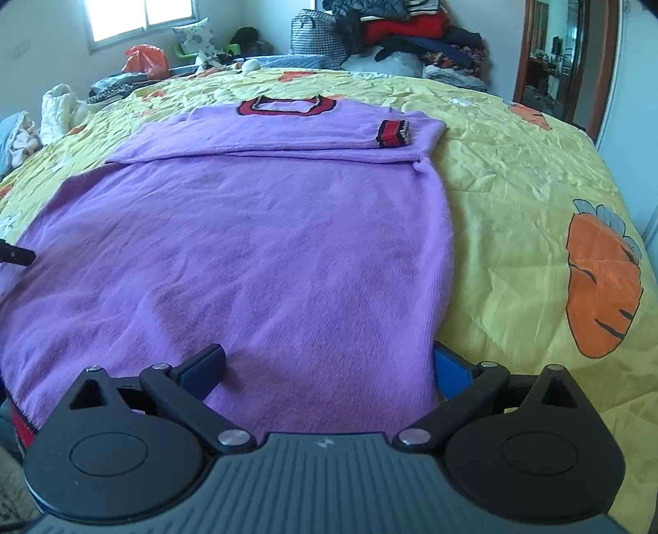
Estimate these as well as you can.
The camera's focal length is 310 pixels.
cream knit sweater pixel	no cream knit sweater visible
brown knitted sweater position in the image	not in view
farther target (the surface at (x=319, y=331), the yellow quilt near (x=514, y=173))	yellow quilt near (x=514, y=173)
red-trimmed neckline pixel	(x=286, y=106)
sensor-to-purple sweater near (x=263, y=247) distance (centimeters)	20
